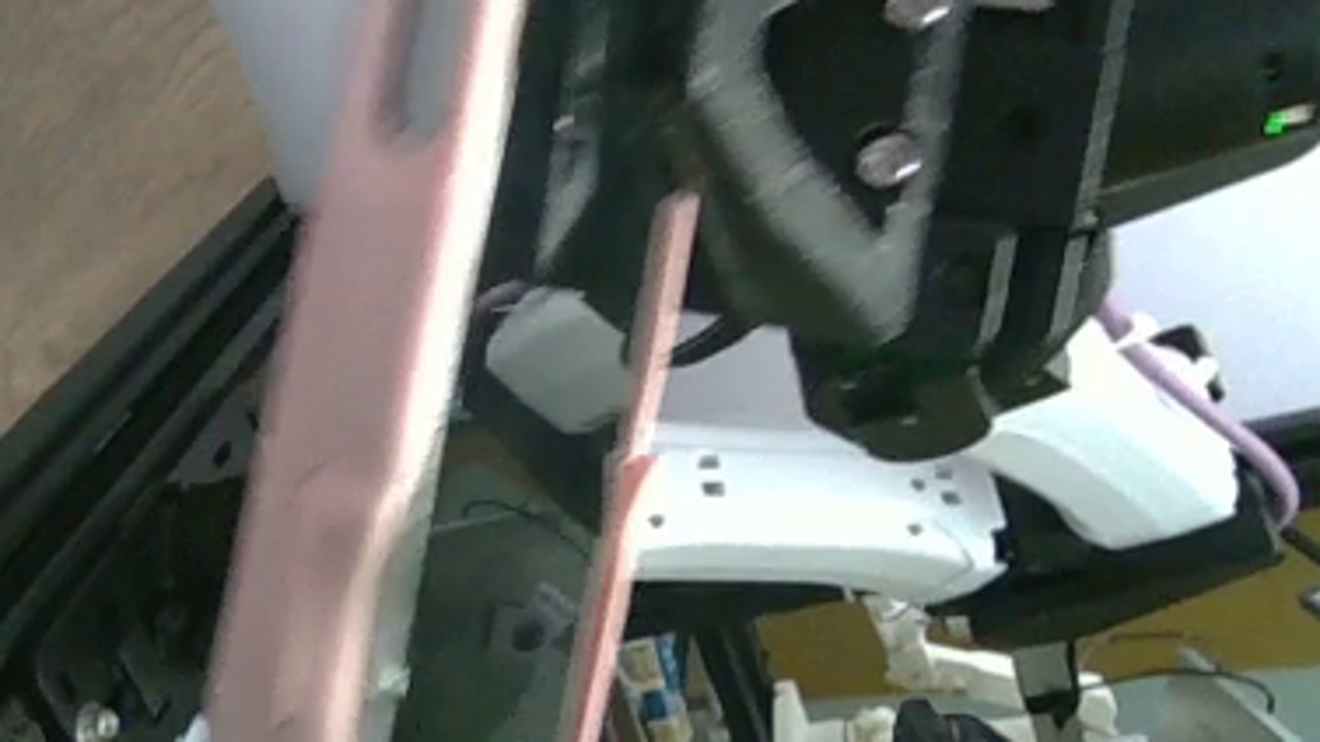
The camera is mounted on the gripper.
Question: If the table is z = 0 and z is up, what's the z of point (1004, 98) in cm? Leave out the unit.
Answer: 32

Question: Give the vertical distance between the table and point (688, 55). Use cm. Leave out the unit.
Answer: 28

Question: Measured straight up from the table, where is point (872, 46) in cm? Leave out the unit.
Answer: 30

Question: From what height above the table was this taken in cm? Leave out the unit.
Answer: 30

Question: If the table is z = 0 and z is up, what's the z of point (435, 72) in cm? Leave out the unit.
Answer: 27

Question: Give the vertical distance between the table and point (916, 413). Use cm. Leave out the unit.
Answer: 29

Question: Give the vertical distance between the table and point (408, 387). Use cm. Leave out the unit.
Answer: 27

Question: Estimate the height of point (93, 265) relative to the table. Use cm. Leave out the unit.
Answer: 0

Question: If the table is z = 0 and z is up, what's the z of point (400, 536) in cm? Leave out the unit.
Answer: 26

